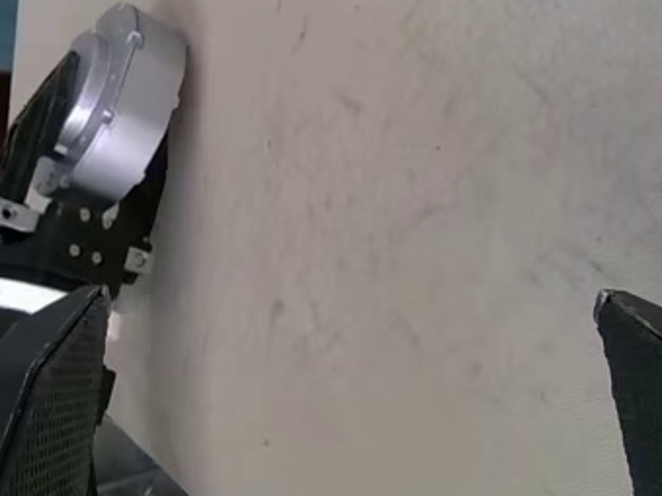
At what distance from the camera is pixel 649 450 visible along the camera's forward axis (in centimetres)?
9.3

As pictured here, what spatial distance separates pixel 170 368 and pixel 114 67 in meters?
0.126

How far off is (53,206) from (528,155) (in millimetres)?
200

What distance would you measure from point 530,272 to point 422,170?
0.138 feet

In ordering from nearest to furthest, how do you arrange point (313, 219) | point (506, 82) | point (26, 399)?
point (26, 399)
point (506, 82)
point (313, 219)

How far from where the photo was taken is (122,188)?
30.7cm

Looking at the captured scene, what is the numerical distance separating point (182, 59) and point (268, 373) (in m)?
0.134

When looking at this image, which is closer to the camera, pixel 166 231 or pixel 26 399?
pixel 26 399

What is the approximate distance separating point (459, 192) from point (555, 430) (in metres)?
0.057

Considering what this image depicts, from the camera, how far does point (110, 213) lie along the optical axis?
311 millimetres

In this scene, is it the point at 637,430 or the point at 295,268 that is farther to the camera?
the point at 295,268

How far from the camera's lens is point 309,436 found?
0.781 feet

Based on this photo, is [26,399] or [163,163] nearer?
[26,399]

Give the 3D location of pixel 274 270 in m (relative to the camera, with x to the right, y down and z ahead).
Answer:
(-0.019, 0.007, 0.255)

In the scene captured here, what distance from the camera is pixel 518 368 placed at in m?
0.170

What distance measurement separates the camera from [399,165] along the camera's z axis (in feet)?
0.667

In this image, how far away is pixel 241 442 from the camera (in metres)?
0.274

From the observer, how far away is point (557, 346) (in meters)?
0.161

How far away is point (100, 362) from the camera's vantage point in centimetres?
10.0

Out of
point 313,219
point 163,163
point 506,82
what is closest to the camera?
point 506,82

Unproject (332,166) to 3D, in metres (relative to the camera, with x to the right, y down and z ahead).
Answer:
(0.000, -0.025, 0.229)

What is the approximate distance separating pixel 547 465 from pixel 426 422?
0.037 metres

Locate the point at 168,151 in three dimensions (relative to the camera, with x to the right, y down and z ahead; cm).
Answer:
(-7.0, -4.3, 32.9)
